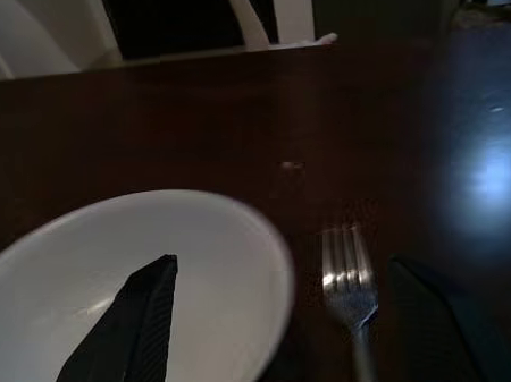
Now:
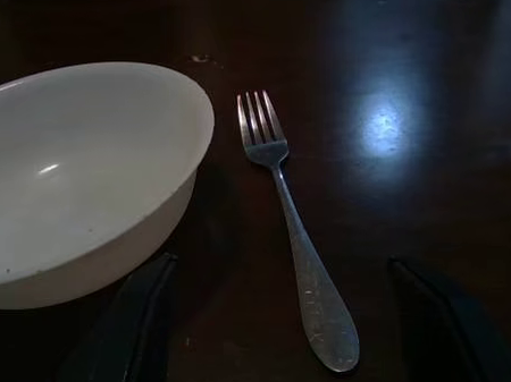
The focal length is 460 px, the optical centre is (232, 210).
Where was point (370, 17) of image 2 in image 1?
[483, 128]
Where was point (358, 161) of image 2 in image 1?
hidden
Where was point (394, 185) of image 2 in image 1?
hidden
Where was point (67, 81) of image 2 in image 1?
[151, 209]
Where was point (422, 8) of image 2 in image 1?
out of view
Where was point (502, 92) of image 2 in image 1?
out of view
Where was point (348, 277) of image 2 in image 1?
out of view
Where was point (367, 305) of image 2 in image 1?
out of view
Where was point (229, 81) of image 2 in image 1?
[319, 197]
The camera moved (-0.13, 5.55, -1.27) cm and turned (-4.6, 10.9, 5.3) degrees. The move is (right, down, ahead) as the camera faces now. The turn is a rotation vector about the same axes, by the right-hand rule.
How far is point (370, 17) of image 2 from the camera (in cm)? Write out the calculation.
Same point in image 1: (483, 128)
Lens distortion: small
Without the rotation = (483, 128) rotated by (4.6, -10.9, -5.3) degrees = (373, 79)
Parallax in y = 79 − 17 = 62 px
Pixels from centre = 79 − 210 = -131 px
Depth = (focal length × move down − pixels from centre × move ahead) ÷ parallax = (460 × 5.55 − (-131) × (-1.27)) ÷ 62 = (2553 − 166.37) ÷ 62 = 2386.63 ÷ 62 = 38.5 cm
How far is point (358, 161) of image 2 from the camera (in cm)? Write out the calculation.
Same point in image 1: hidden, so can't triangulate
Depth by eye ≈ 23.9 cm
